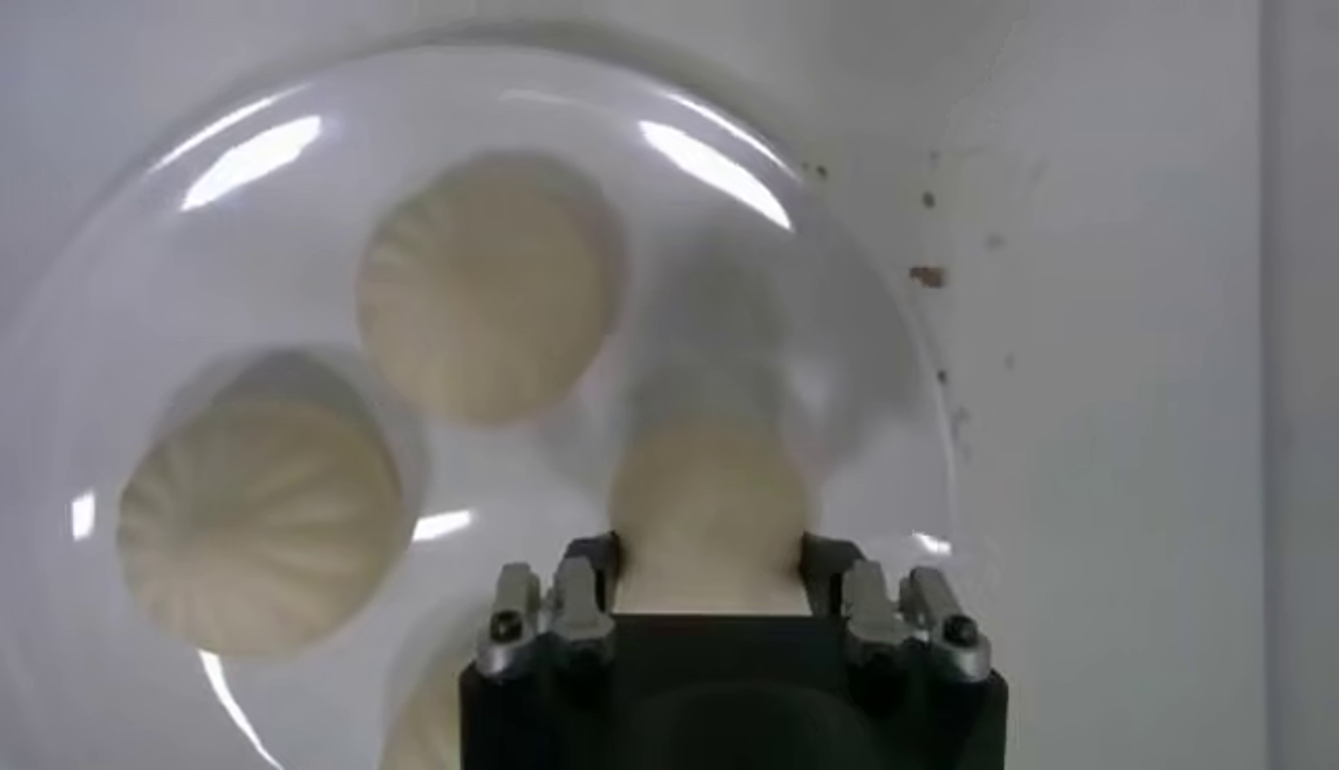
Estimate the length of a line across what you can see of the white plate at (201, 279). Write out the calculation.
Physical size ≈ 20.1 cm
Edges: (289, 85), (481, 605)
Size in the image = sqrt((481 - 289)^2 + (605 - 85)^2) = 554 px
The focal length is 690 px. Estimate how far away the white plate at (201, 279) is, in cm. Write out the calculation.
Distance from the camera = focal length * physical size / size in the image = 690 * 20.1 / 554 = 25.0 cm
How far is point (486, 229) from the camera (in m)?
0.24
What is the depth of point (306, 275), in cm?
24.1
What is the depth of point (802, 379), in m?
0.26
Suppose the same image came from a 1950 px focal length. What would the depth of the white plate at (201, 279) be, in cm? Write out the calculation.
Distance from the camera = focal length * physical size / size in the image = 1950 * 20.1 / 554 = 70.7 cm
